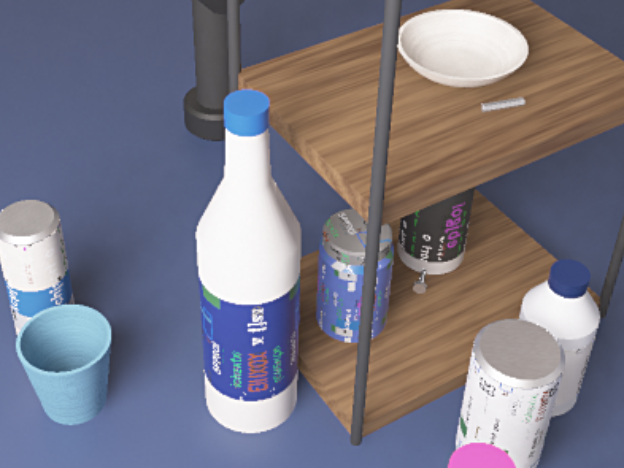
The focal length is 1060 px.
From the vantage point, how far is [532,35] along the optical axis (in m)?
0.857

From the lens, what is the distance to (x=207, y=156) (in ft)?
3.701

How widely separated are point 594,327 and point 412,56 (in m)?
0.253

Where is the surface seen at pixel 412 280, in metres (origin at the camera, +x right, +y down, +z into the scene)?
(0.091, 0.042, 0.976)

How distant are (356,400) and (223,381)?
105mm

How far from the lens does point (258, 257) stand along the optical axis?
0.739m

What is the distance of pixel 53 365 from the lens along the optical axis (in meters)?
0.884

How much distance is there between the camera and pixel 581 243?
3.423 feet

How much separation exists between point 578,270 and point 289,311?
224mm

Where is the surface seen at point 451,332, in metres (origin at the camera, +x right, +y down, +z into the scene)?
(0.121, 0.085, 0.930)

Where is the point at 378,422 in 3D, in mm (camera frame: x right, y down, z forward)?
(53, 152, 867)

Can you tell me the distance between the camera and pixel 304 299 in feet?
3.130

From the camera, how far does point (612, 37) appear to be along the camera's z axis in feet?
4.339

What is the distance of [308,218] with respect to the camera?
106.0cm

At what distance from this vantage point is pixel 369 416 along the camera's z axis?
2.825 ft
